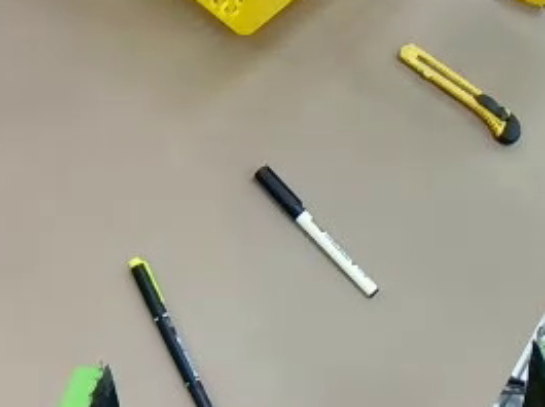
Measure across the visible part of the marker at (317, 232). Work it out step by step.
Actual size ≈ 13.7 cm
Endpoints: (259, 169), (374, 293)
Size in pixels = √((374 - 259)² + (293 - 169)²) = 169 px
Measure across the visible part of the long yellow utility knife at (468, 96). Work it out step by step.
Actual size ≈ 14.6 cm
Endpoints: (407, 45), (519, 138)
Size in pixels = √((519 - 407)² + (138 - 45)²) = 146 px
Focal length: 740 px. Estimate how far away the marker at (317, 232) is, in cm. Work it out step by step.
Distance from the camera = focal length · actual size / size in pixels = 740 · 13.7 / 169 = 60.0 cm
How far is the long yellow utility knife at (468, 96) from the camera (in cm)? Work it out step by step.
Distance from the camera = focal length · actual size / size in pixels = 740 · 14.6 / 146 = 74.0 cm
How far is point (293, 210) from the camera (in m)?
0.600
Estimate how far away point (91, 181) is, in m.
0.564
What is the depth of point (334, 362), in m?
0.556
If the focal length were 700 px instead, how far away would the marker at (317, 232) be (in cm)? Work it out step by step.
Distance from the camera = focal length · actual size / size in pixels = 700 · 13.7 / 169 = 56.7 cm
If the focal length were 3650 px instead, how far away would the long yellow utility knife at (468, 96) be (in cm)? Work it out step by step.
Distance from the camera = focal length · actual size / size in pixels = 3650 · 14.6 / 146 = 365.0 cm
